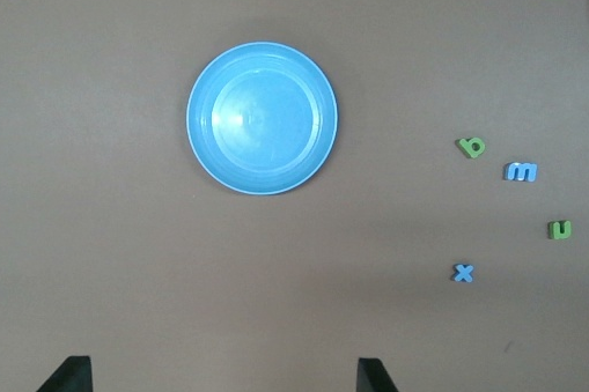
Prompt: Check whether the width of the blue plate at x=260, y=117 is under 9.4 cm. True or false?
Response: false

